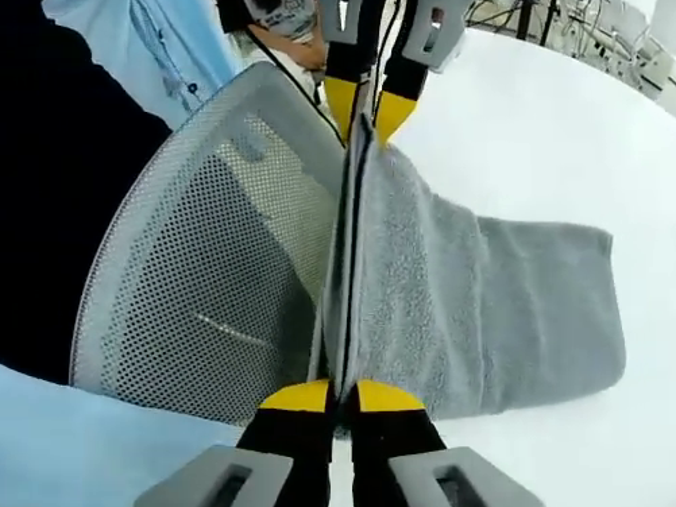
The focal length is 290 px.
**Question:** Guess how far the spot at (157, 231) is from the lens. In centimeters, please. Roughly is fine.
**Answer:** 16 centimeters

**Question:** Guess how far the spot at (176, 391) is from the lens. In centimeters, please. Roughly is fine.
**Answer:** 16 centimeters

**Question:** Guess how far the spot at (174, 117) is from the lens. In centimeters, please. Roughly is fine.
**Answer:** 26 centimeters

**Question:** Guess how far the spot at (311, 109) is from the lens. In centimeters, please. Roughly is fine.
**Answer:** 25 centimeters

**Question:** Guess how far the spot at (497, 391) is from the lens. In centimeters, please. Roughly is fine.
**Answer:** 19 centimeters

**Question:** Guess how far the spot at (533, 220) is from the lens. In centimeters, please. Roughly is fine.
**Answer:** 26 centimeters

